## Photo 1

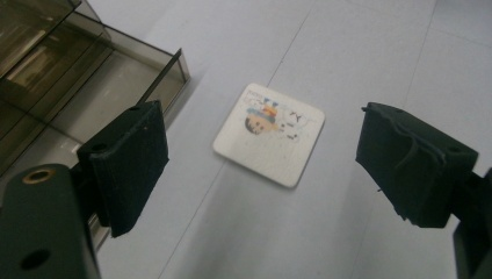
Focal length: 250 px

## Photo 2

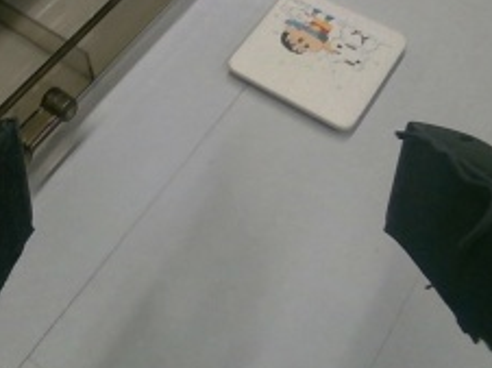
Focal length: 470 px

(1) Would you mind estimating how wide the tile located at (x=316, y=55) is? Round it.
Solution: Around 6 centimetres.
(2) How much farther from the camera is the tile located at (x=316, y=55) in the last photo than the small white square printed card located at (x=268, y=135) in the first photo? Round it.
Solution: 3 centimetres.
